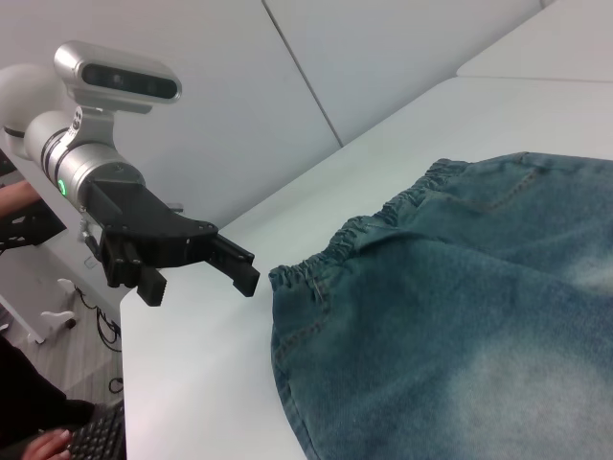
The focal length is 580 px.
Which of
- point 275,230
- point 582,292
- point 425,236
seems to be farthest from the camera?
point 275,230

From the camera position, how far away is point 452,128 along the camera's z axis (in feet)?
2.432

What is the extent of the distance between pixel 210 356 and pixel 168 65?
1.328ft

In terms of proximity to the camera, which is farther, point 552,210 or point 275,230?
point 275,230

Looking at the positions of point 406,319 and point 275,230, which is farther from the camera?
point 275,230

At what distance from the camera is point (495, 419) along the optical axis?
348 mm

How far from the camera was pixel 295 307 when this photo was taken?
555 mm

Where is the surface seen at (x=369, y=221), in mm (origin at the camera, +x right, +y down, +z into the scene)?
(59, -10, 609)

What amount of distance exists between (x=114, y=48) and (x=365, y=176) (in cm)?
36.0

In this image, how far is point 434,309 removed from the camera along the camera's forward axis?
455mm

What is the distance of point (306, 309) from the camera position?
0.547 meters

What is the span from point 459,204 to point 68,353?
7.188ft

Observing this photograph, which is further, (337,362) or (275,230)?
(275,230)

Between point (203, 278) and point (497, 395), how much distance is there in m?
0.473

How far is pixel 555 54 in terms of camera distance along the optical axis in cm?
77.0

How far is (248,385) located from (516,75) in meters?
0.550

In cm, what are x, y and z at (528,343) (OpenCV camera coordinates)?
(14.0, 7.3, 38.1)

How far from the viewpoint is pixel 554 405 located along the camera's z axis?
336 mm

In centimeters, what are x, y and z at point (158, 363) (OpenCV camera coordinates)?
(-16.5, 14.1, 62.2)

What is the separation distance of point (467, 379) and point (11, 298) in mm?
2497

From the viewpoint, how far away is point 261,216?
837mm

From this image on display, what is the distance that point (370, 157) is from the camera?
80.8 cm

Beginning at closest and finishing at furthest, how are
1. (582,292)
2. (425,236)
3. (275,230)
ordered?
(582,292), (425,236), (275,230)
